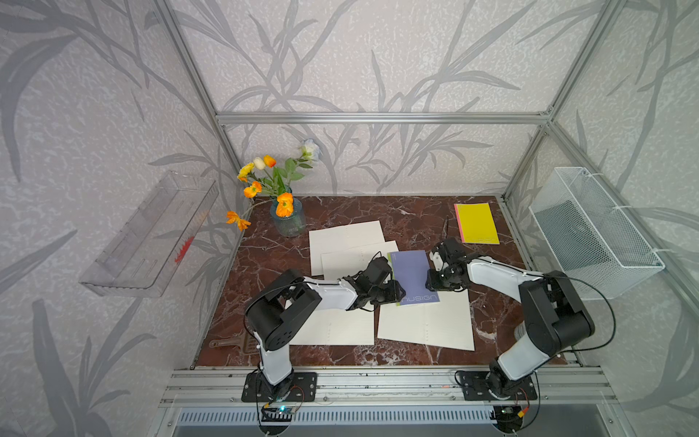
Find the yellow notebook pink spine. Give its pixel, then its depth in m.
(477, 224), 1.119 m
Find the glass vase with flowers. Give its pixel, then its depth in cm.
(267, 181), 95.9 cm
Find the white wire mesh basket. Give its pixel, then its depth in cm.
(610, 263), 60.7 cm
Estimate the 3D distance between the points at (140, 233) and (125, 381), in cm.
34.8
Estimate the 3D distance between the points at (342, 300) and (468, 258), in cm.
34.3
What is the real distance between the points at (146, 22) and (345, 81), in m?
0.538
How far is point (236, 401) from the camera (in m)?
0.736
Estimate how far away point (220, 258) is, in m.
1.034
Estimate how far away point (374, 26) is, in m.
0.773
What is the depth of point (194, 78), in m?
0.838
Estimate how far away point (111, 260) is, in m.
0.592
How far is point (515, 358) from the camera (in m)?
0.598
